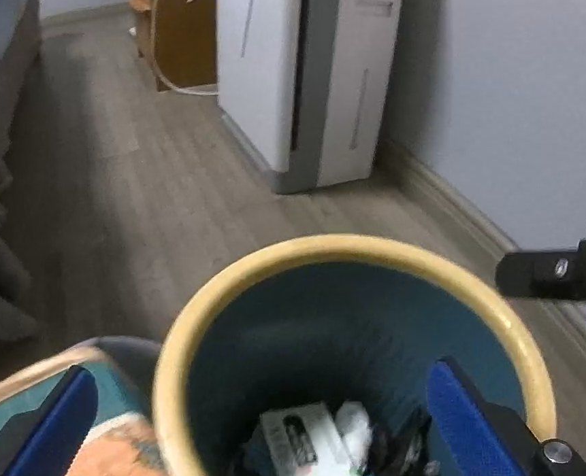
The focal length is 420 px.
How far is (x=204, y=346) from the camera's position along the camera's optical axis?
0.863 feet

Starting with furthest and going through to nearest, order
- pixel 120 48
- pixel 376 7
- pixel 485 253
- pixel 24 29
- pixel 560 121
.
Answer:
pixel 120 48 > pixel 24 29 > pixel 485 253 > pixel 376 7 > pixel 560 121

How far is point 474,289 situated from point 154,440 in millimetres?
255

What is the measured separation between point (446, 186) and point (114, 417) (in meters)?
0.721

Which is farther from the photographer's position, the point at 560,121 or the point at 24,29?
the point at 24,29

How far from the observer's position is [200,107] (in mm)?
1134

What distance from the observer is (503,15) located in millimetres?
542

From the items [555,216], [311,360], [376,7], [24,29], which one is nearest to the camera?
[311,360]

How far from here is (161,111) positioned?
1107mm

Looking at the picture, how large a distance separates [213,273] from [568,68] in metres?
0.635

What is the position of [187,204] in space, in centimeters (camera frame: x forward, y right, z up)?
(78.6, -20.2, 6.5)

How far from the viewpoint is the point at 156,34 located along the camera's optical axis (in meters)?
1.088

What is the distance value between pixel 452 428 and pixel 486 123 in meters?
0.678

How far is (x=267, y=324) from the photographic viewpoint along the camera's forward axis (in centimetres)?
33.3

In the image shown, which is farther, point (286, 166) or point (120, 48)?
point (120, 48)

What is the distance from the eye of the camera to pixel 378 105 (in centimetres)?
79.4

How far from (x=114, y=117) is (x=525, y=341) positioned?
3.684 ft

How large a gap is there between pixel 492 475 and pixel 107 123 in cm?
117.3

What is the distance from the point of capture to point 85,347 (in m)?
0.270

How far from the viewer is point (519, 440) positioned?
73 mm

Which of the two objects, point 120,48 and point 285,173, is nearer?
point 285,173

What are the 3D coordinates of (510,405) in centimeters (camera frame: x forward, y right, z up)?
(25.8, 16.0, -11.9)

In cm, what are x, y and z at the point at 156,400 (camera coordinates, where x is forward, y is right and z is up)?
(21.3, -7.6, -9.1)
